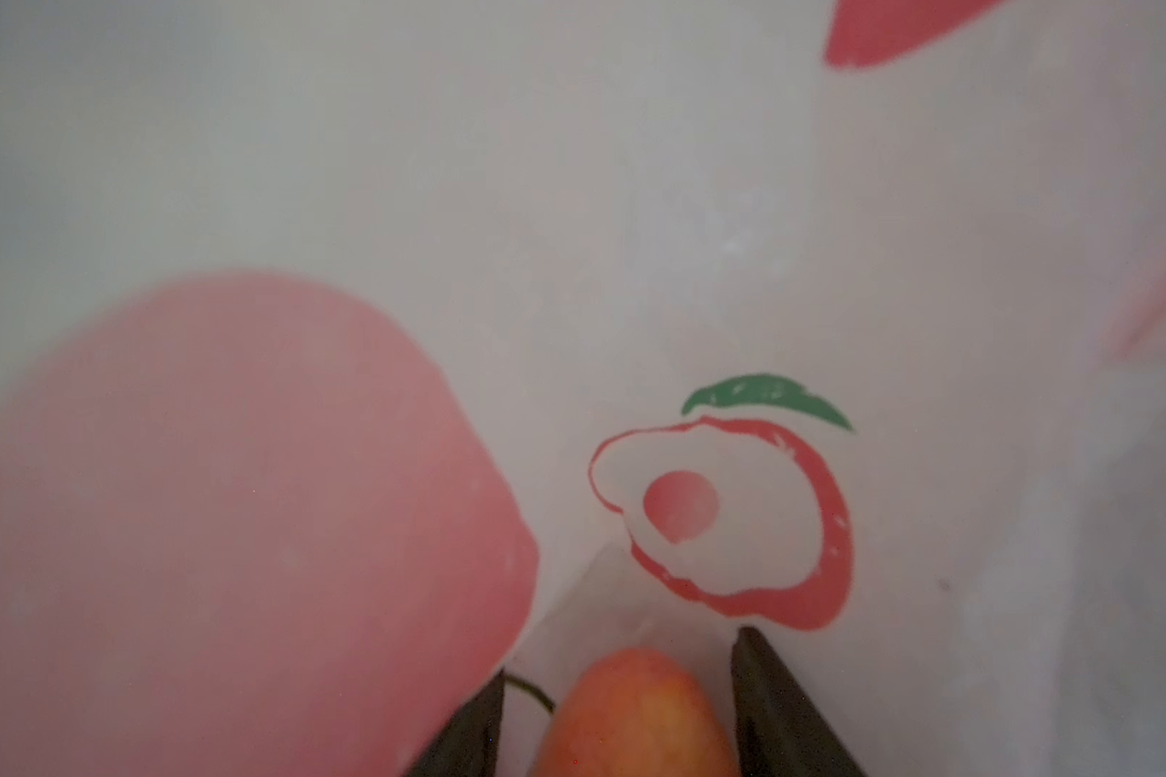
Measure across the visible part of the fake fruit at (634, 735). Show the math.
True size ≈ 3.1 cm
Edge pixels: (545, 735), (726, 735)
Size in pixels = 726 - 545 = 181 px
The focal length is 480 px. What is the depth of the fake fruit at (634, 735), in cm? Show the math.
Depth = focal length · true size / size in pixels = 480 · 3.1 / 181 = 8.2 cm
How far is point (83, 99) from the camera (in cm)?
22.3
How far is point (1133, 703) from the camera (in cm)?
7.5
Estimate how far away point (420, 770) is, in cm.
6.2
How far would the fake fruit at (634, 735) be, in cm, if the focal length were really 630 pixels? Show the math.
Depth = focal length · true size / size in pixels = 630 · 3.1 / 181 = 10.8 cm
